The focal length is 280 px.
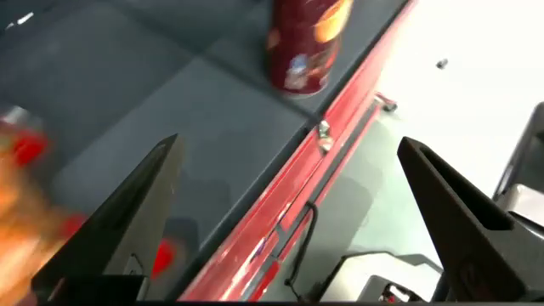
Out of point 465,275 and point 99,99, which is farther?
point 99,99

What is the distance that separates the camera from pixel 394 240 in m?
1.157

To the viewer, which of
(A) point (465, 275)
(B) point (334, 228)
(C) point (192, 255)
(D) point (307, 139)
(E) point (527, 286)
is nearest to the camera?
(E) point (527, 286)

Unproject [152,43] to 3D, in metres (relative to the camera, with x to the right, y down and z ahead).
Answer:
(-0.130, -0.126, 0.304)

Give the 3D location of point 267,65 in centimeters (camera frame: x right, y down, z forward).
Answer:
(-0.5, -10.0, 29.6)

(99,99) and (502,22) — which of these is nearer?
(99,99)

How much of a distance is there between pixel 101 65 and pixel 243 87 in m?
0.146

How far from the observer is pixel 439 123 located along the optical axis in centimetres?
150.3

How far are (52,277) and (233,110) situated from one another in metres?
0.215

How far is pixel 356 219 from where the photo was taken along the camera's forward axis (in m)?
1.175

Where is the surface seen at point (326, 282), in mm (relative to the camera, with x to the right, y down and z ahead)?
(179, 403, 930)

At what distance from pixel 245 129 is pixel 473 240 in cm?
20.0

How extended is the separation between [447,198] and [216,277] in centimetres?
16.7

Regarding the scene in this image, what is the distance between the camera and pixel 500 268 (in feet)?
0.248

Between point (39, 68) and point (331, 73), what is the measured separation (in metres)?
0.291

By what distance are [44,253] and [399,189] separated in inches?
51.90

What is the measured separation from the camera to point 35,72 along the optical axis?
0.274 metres

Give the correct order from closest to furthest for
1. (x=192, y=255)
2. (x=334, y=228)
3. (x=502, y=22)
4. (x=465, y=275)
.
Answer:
(x=465, y=275) → (x=192, y=255) → (x=334, y=228) → (x=502, y=22)

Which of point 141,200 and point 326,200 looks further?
point 326,200

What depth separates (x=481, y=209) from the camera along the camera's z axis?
0.092 meters

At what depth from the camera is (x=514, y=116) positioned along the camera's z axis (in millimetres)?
1603

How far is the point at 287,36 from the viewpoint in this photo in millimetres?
231

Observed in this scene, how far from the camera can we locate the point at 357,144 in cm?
134.9
